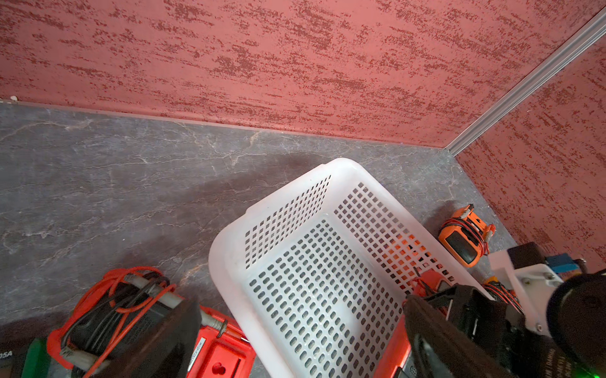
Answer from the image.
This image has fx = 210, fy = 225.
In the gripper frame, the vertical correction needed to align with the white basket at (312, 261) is 6 inches down.
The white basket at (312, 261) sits 10 inches from the gripper's fingertips.
